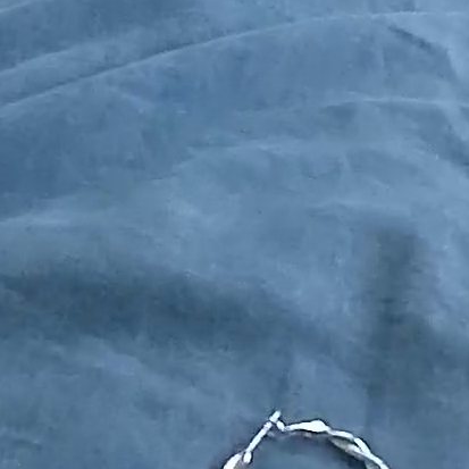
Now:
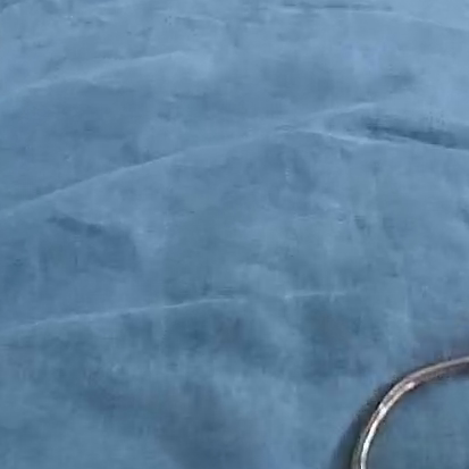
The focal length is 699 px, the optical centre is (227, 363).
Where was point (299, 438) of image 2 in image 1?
out of view
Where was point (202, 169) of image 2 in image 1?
out of view
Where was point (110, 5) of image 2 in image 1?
out of view
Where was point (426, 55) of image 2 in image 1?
out of view
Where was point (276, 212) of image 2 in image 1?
out of view
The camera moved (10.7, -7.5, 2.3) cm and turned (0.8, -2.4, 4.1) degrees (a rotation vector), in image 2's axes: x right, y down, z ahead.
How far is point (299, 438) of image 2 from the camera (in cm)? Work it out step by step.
Match in image 1: out of view, so can't triangulate
Depth ≈ 16.9 cm
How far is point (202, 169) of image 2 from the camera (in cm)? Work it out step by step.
Match in image 1: out of view, so can't triangulate
Depth ≈ 21.4 cm
